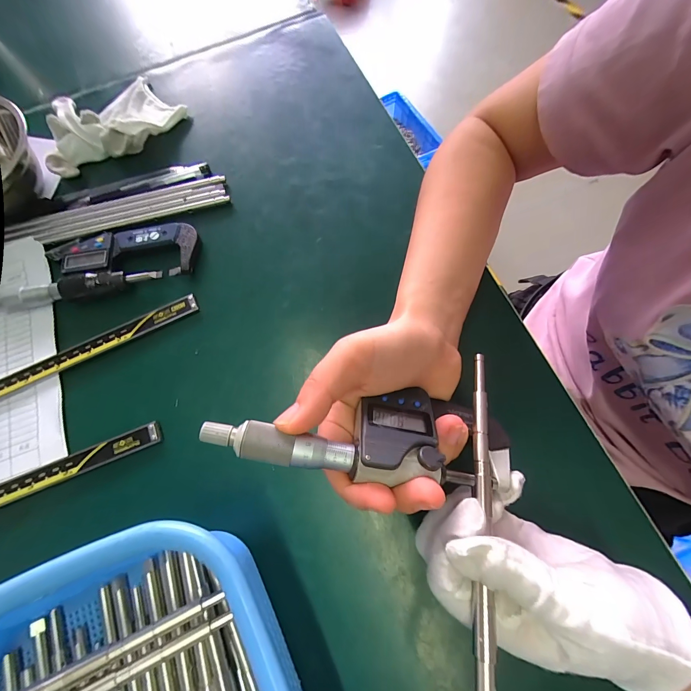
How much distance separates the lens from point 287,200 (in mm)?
307

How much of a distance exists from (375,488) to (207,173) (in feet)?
1.040

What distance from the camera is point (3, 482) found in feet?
0.765

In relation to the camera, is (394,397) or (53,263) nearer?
(394,397)

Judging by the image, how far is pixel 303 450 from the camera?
0.503ft

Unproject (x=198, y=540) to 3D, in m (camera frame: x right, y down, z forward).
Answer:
(-0.073, 0.097, 0.158)

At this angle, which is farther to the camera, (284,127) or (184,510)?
(284,127)

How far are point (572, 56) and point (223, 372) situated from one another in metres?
0.309

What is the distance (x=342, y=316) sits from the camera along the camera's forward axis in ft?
0.896

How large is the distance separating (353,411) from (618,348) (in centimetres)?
20.8

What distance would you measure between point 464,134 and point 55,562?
36.0 centimetres

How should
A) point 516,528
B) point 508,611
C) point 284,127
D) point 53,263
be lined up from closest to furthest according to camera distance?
point 508,611, point 516,528, point 53,263, point 284,127

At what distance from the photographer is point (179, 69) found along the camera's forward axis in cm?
35.5

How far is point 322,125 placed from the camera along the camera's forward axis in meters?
0.322

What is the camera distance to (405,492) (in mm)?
153

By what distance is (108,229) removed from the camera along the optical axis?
28.9 cm

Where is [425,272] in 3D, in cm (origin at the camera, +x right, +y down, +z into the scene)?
(5.1, -4.7, 20.4)

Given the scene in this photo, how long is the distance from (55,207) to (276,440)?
0.332 metres

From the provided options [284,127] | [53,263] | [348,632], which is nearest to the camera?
[348,632]

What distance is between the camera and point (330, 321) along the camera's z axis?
27.3 centimetres

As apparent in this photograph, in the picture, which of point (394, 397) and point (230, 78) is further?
point (230, 78)

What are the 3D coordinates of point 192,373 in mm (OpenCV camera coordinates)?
(-125, 23, 258)

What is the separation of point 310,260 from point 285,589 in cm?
25.0
